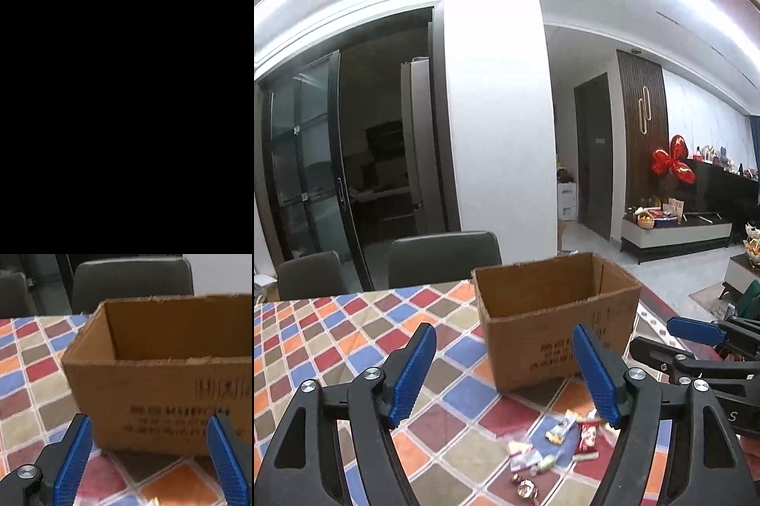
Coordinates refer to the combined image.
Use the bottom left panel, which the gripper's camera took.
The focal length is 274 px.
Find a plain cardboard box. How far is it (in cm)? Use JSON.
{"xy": [181, 377], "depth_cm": 24.2}
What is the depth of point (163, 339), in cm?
39.4
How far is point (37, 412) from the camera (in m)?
0.427
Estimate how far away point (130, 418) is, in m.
0.288
